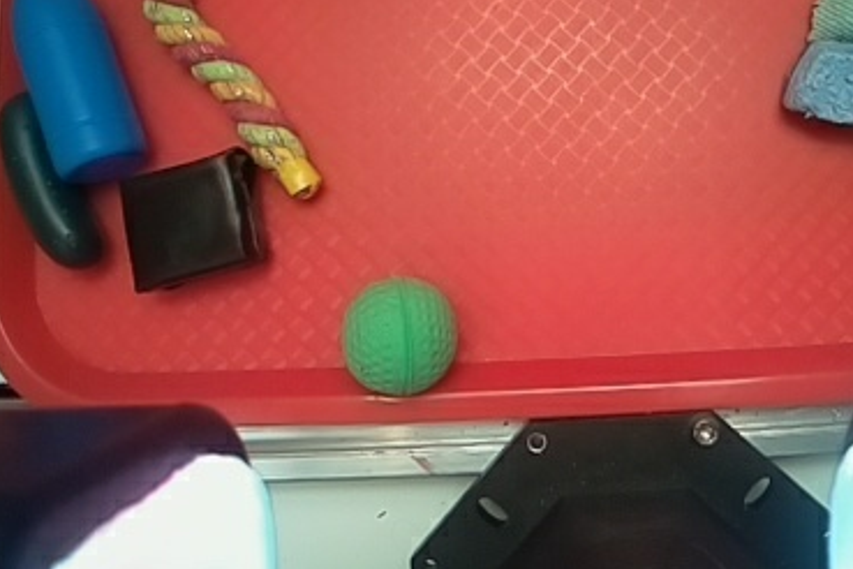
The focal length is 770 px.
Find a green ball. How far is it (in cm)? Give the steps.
Location: (398, 336)
Endpoints: (399, 278), (399, 396)
Apparent size = 396 − 278 = 118 px
Real size ≈ 4.3 cm
Depth = focal length × real size / apparent size = 770 × 4.3 / 118 = 28.1 cm
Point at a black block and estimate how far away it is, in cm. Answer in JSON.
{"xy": [195, 223], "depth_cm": 29.4}
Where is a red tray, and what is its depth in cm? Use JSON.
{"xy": [583, 28], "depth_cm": 31.5}
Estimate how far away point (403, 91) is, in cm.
31.3
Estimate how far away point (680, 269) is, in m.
0.30
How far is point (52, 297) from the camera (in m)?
0.31
